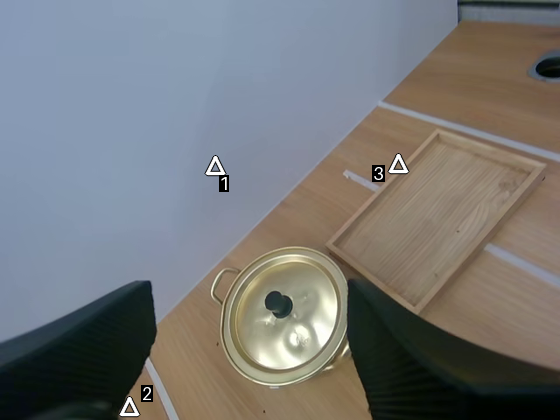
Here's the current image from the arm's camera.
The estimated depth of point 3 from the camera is 558 millimeters.
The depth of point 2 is 500 millimeters.
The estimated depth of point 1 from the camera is 497 millimeters.
